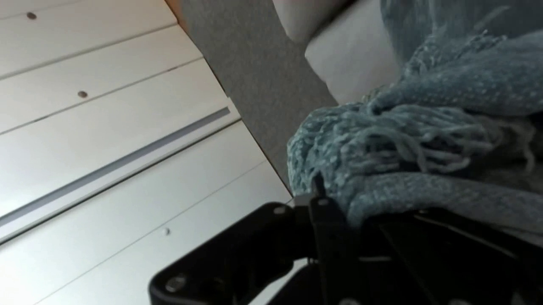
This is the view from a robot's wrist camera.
The camera is separated from the point at (208, 109) by 2.5 m.
In this photo, of the point at (25, 256) and the point at (176, 67), the one closer to the camera is the point at (25, 256).
A string stretched from the point at (236, 78) to the point at (119, 77) would measure 1.4 m.
Seen from the camera, the point at (262, 101) lies at a depth of 1.2 m.
As for the point at (186, 76) and the point at (236, 78), the farther away is the point at (186, 76).
Looking through the camera, the point at (119, 77) is about 2.3 m away.
